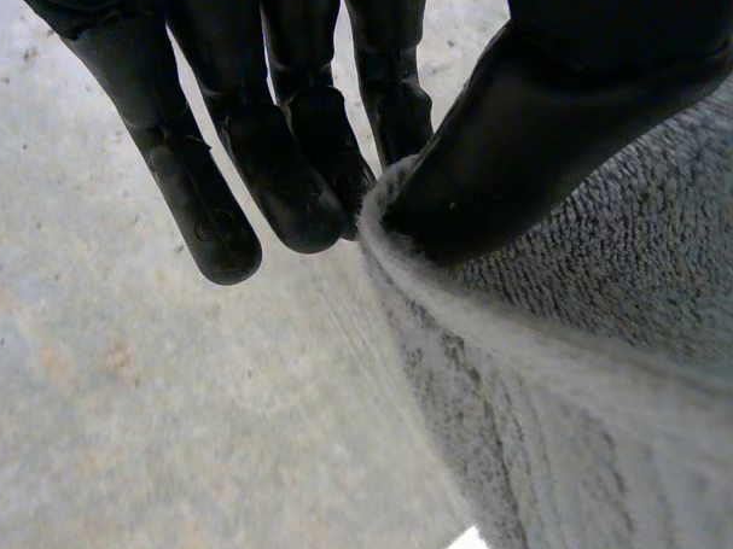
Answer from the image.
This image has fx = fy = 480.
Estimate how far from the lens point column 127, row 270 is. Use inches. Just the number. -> 21
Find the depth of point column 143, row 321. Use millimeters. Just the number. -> 537
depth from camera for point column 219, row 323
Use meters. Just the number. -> 0.56
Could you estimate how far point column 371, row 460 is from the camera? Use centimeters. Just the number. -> 59
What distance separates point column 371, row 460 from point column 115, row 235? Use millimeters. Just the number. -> 406
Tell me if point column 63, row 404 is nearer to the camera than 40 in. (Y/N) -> Y.
